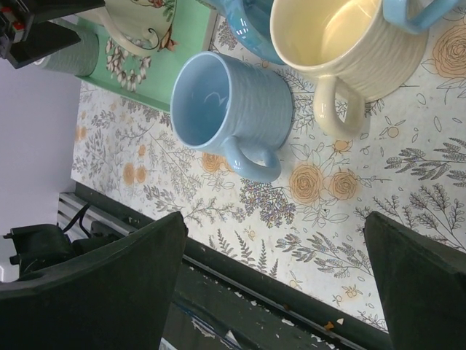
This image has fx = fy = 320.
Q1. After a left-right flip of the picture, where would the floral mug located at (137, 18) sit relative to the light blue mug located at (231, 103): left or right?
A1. right

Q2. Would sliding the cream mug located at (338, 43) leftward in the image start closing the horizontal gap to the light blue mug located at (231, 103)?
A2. yes

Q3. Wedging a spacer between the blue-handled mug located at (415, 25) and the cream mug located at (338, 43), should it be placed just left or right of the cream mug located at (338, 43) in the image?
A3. right

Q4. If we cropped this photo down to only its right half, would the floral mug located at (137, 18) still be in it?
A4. no

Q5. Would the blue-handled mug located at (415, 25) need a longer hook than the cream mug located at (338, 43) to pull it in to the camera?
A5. no

